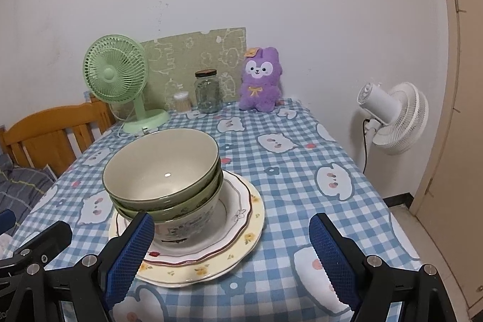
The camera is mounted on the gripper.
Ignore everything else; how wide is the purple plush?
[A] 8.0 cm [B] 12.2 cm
B
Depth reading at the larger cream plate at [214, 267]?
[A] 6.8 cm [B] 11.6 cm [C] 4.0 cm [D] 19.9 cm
D
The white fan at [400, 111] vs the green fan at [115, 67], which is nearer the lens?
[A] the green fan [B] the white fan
A
